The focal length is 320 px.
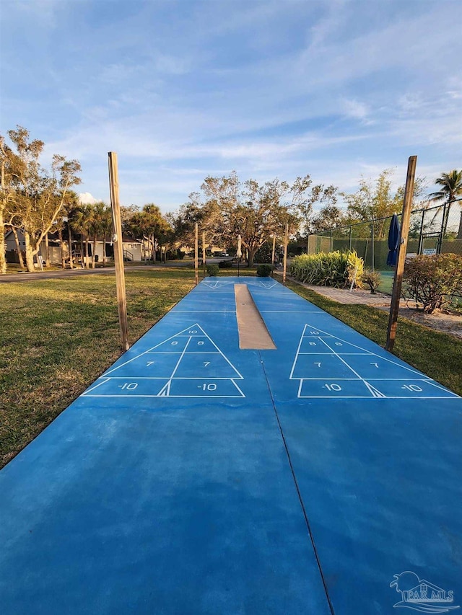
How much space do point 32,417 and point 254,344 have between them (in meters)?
3.49

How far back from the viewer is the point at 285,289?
13.8 meters

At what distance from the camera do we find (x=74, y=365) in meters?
4.63

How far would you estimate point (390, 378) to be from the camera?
169 inches

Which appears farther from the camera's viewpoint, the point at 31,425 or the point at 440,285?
the point at 440,285

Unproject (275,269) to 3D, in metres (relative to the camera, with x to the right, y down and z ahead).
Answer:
(3.67, -3.17, 26.80)

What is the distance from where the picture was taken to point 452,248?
8.88 m

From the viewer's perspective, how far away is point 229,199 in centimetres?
2552

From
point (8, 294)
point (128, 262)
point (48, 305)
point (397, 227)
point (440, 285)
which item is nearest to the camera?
point (397, 227)

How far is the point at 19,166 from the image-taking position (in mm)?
21250

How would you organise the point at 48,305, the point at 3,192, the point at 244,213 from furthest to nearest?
the point at 244,213 → the point at 3,192 → the point at 48,305

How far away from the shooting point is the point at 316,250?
1989 cm

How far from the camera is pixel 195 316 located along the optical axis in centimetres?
790

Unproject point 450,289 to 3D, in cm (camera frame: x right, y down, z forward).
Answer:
(528, -43, 777)

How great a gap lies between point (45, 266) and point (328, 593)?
108 feet

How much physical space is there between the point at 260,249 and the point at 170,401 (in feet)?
108

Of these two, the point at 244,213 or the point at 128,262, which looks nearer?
the point at 244,213

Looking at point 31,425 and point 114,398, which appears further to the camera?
point 114,398

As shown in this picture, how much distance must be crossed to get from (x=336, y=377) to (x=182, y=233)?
103ft

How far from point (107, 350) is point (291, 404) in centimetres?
331

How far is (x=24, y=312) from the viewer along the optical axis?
841 cm

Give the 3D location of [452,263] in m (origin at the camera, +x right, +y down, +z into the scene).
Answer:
(5.14, -1.02, 7.49)

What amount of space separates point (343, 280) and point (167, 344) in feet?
37.3
